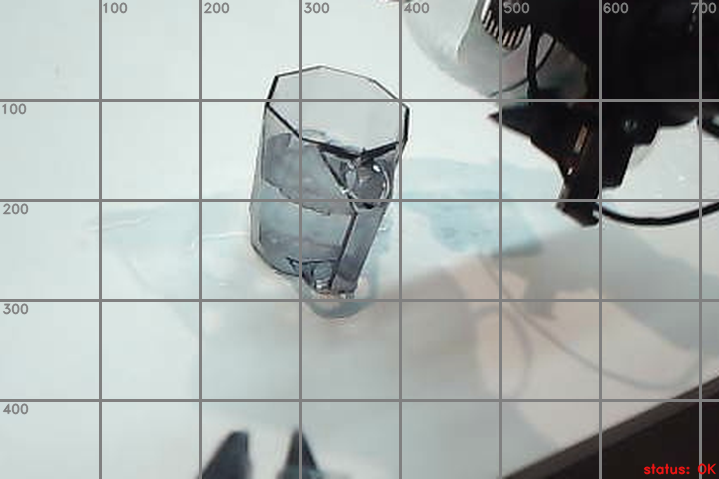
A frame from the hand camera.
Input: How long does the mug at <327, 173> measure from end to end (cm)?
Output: 12.4 centimetres
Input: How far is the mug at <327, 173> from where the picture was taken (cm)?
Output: 40.1 centimetres
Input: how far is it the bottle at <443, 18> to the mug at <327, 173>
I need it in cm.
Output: 10.3 centimetres
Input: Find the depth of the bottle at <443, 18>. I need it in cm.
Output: 41.5 centimetres
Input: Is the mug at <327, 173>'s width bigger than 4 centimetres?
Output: yes
